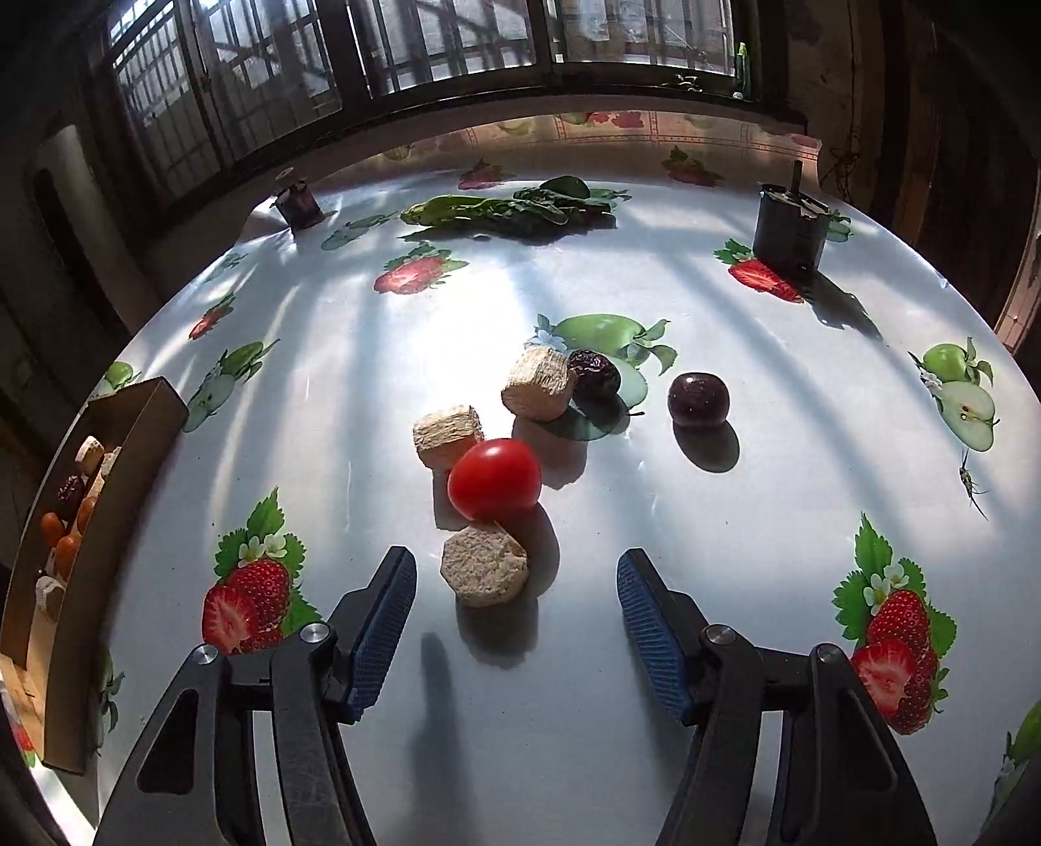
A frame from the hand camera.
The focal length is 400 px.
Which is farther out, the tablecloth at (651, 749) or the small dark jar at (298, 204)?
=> The small dark jar
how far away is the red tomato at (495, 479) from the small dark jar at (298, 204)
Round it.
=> 59cm
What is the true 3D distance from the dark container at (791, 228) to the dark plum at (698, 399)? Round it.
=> 19cm
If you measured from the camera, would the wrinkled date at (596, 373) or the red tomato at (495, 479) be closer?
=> The red tomato
